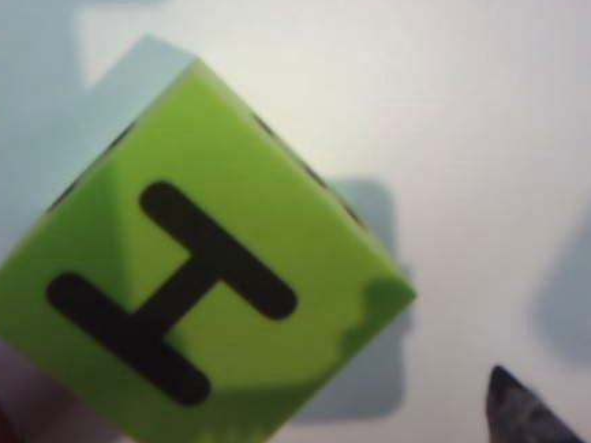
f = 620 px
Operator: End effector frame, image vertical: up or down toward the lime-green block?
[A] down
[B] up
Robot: B
